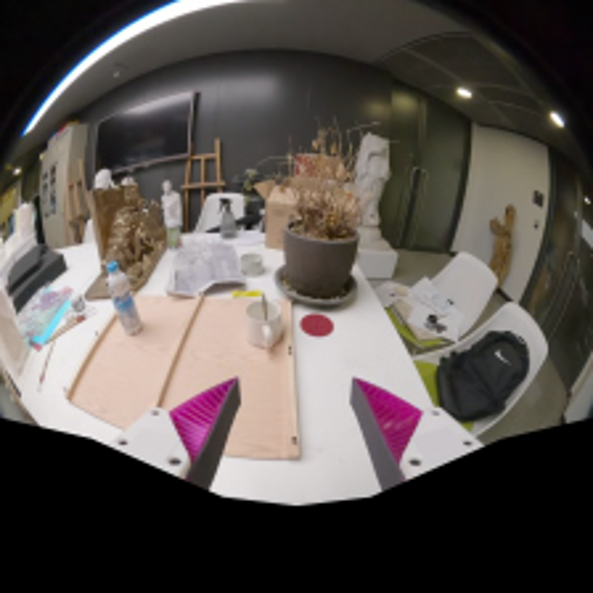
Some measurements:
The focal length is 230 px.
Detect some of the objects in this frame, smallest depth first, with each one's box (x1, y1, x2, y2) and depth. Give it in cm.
plastic water bottle: [106, 262, 143, 336], 48.7 cm
white mug: [246, 302, 283, 349], 50.1 cm
wooden board: [69, 296, 299, 458], 51.2 cm
potted dried plant: [283, 127, 360, 299], 59.2 cm
red round coaster: [302, 315, 334, 336], 61.6 cm
brown sculpture: [85, 185, 167, 299], 72.1 cm
cardboard box: [265, 185, 296, 249], 91.5 cm
white chair: [432, 251, 498, 336], 111.4 cm
white chair: [193, 193, 244, 233], 187.5 cm
white statue: [355, 132, 392, 244], 199.7 cm
white statue: [161, 180, 183, 249], 215.9 cm

